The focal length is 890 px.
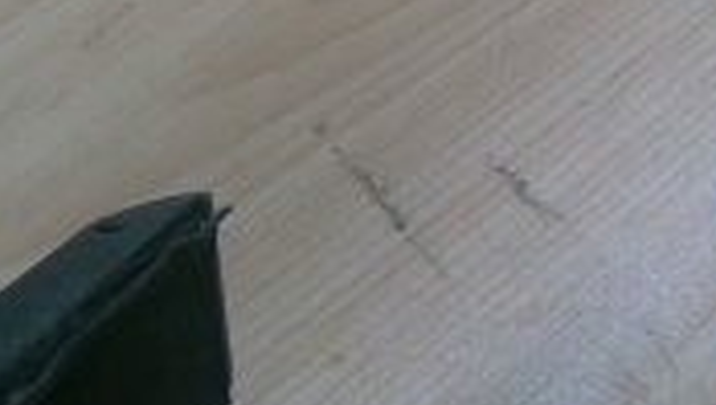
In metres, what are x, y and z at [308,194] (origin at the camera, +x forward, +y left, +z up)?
(0.174, 0.008, 0.002)

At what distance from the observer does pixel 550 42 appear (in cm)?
17.3

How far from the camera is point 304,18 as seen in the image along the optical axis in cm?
19.1

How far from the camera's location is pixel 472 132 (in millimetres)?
169

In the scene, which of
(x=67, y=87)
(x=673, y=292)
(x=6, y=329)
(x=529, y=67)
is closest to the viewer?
(x=6, y=329)

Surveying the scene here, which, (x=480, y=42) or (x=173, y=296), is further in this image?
(x=480, y=42)

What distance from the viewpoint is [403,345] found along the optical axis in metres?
0.157

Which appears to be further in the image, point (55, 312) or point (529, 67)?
point (529, 67)

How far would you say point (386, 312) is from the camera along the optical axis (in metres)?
0.160

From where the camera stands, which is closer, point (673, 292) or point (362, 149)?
point (673, 292)

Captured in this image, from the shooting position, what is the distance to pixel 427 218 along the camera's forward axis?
16.5cm

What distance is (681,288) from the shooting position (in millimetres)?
147

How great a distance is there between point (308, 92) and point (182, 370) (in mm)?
101

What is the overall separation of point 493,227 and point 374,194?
0.078 ft

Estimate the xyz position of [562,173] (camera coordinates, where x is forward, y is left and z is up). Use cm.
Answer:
(16.1, -3.8, 0.5)

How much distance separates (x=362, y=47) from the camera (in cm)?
18.4

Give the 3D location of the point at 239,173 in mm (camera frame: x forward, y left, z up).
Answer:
(180, 22, 6)

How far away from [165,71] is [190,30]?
0.010 meters

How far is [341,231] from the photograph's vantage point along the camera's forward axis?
0.554 feet

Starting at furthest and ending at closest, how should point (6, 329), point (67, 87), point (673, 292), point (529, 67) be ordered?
point (67, 87) → point (529, 67) → point (673, 292) → point (6, 329)

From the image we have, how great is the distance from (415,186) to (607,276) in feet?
0.131

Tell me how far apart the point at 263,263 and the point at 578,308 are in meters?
0.059
